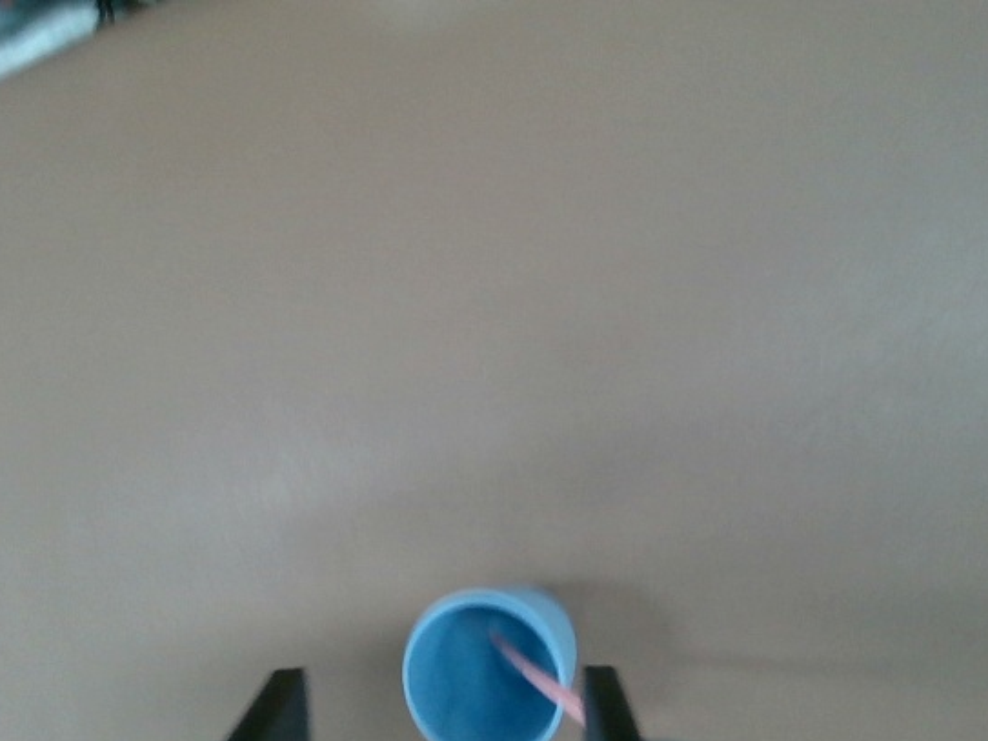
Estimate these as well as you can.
the pale pink chopstick left or right of hand: right
the blue cup left/right from fingers: right 0.5 centimetres
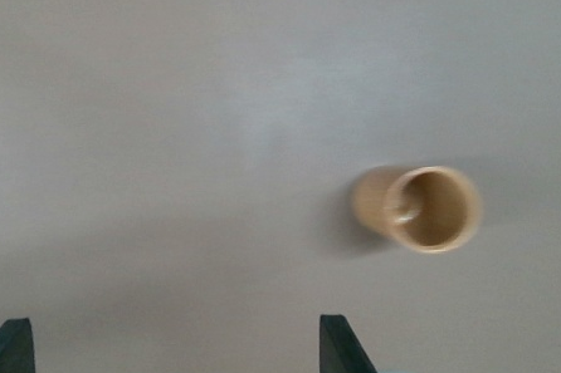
the cup at (423, 207) left or right of hand: right
